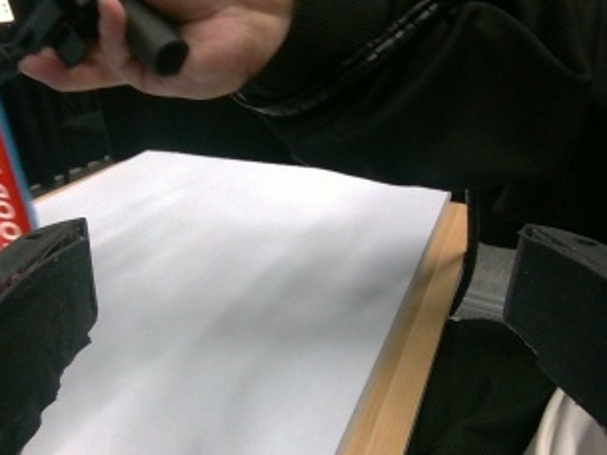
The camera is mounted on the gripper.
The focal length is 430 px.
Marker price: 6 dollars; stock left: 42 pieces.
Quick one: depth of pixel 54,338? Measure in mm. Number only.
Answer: 73
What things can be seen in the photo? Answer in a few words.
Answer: White-topped table, person's hand and dark sleeve, black object, part of a red and blue item, gripper jaws
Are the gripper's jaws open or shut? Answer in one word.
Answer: Open
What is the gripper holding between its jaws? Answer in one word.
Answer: Nothing
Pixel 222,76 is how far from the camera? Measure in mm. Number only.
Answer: 228
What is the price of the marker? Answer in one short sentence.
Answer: The marker costs 6 dollars.
